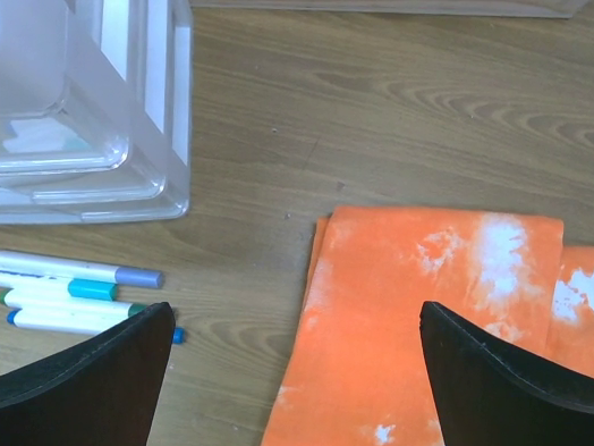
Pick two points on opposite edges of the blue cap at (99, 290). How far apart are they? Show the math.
Real size ≈ 3.4 cm
Edges: (68, 286), (116, 293)
Apparent size = √((116 - 68)² + (293 - 286)²) = 49 px
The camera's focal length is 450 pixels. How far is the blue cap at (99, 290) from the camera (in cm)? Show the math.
Distance from the camera = focal length × real size / apparent size = 450 × 3.4 / 49 = 31.2 cm
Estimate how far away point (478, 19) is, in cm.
36.7
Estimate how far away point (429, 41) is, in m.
0.362
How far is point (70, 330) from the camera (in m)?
0.315
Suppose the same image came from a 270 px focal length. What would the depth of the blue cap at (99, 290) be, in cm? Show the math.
Distance from the camera = focal length × real size / apparent size = 270 × 3.4 / 49 = 18.7 cm
